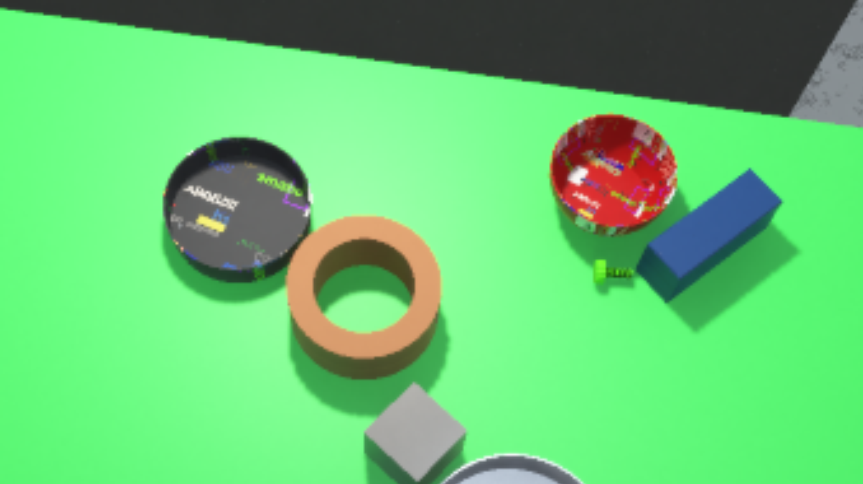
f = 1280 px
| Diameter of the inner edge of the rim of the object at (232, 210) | 0.113 meters |
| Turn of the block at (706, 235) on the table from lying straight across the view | 39° |
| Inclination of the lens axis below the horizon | 64° |
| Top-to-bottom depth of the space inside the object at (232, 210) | 0.026 meters |
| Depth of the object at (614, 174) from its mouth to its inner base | 0.041 meters |
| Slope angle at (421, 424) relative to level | 0° |
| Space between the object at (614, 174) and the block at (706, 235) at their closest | 0.014 meters |
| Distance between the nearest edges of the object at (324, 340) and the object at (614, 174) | 0.108 meters |
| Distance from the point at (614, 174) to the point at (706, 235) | 0.102 meters |
